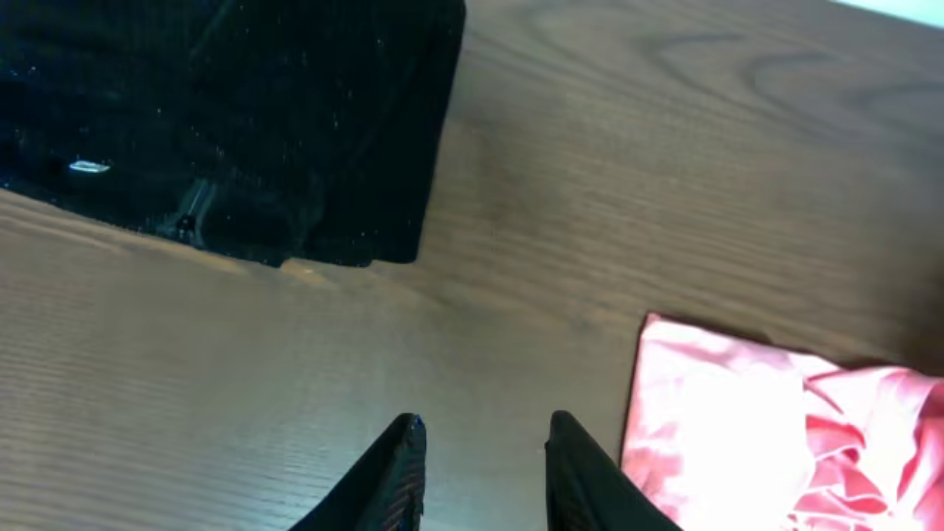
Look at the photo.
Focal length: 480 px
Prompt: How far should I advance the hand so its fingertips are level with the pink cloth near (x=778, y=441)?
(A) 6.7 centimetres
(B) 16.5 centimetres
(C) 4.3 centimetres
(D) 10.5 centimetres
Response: B

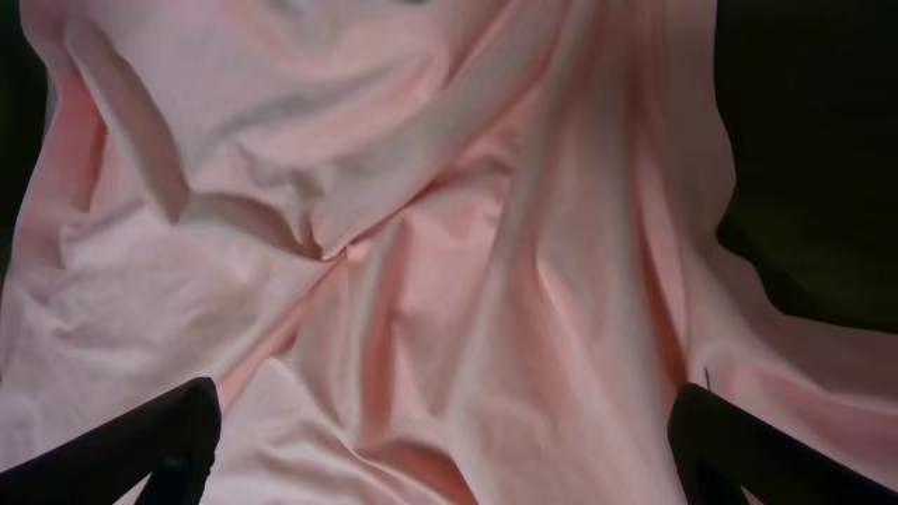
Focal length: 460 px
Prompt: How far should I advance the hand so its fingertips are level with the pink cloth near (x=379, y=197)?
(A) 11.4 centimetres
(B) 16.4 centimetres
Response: A

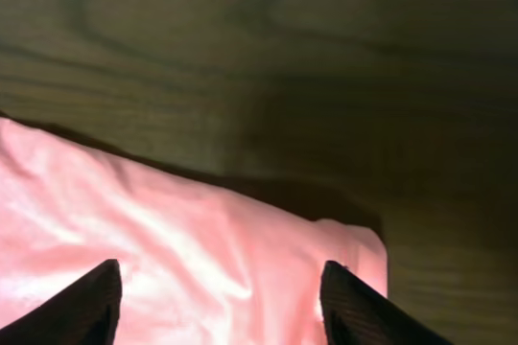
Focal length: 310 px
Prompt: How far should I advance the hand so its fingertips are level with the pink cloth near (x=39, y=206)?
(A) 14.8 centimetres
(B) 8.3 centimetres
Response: B

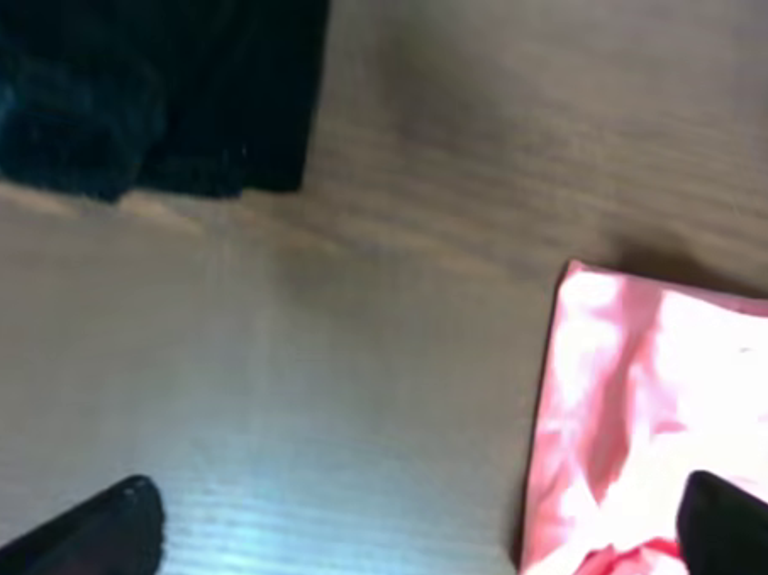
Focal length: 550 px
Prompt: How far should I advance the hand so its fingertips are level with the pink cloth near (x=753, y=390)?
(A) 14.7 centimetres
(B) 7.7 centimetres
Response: A

